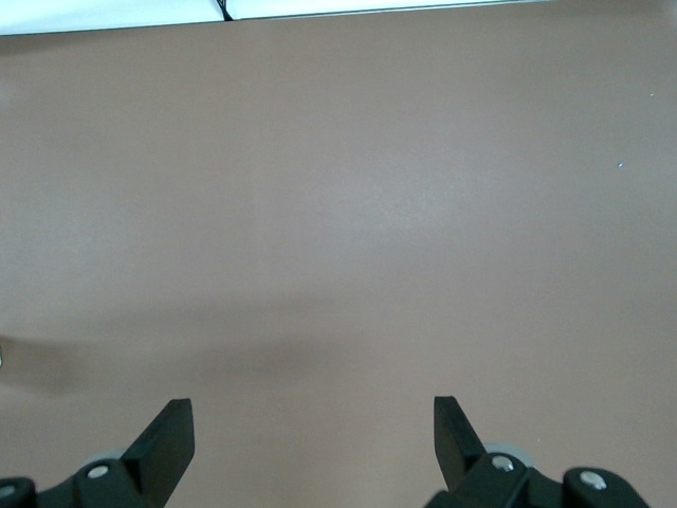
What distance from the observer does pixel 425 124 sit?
64.2 centimetres

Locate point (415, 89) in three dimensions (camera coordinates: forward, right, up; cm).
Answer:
(64.0, 11.6, 26.1)

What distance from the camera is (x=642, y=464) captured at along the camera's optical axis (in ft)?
2.181

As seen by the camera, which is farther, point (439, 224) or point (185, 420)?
point (439, 224)

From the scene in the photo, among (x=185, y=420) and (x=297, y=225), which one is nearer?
(x=185, y=420)

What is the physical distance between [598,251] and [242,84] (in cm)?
62.4

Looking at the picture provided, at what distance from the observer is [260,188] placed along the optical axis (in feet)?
2.114

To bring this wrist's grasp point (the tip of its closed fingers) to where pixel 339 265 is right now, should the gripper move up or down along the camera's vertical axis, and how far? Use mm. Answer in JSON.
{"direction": "up", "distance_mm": 45}

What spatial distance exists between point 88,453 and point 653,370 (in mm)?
927

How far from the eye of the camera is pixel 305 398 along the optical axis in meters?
0.657

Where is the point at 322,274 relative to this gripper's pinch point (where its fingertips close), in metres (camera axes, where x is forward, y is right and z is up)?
(0.486, -0.019, 0.030)

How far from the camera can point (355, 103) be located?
2.100 ft

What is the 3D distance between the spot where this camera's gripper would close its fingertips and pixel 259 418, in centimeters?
54.7

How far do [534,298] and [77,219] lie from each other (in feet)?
2.424

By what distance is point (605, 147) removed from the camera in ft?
2.113

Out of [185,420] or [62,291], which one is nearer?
[185,420]

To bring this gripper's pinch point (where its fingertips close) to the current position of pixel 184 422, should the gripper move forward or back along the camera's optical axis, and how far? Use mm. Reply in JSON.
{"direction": "back", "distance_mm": 21}

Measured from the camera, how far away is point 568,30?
25.02 inches

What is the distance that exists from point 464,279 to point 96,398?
621 millimetres

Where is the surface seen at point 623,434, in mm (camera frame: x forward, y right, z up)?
(663, 462, -292)

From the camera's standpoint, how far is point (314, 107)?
0.640m

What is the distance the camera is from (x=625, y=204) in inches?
25.51

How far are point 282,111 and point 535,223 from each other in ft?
1.436

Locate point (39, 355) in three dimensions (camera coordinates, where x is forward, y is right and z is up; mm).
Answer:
(650, -483, -159)

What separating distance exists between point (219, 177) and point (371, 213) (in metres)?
0.246
